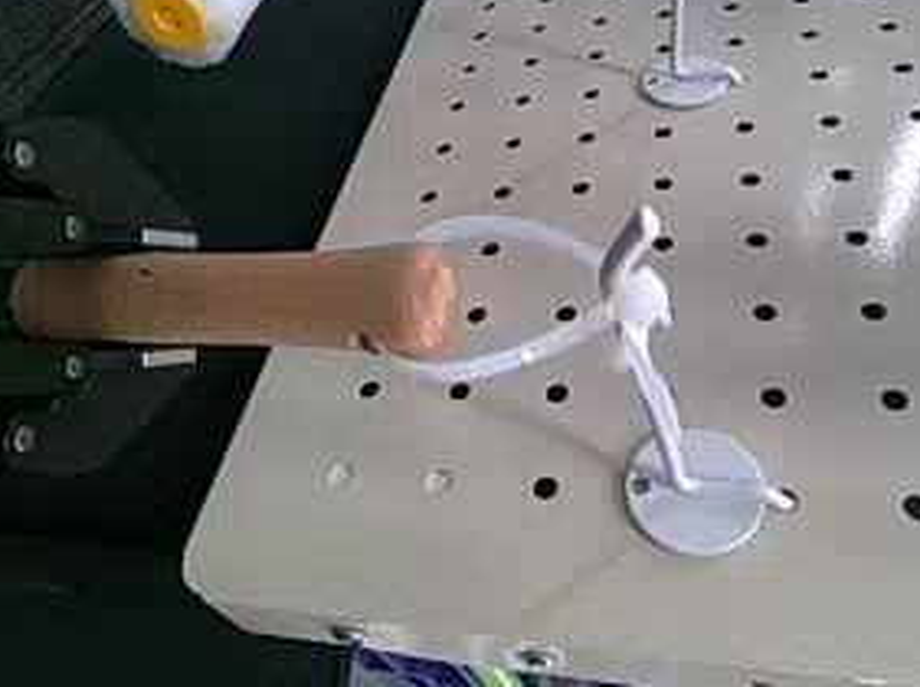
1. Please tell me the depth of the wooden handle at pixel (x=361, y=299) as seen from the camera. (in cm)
10.5 centimeters
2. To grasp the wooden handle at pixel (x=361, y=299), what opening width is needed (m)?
0.014 meters
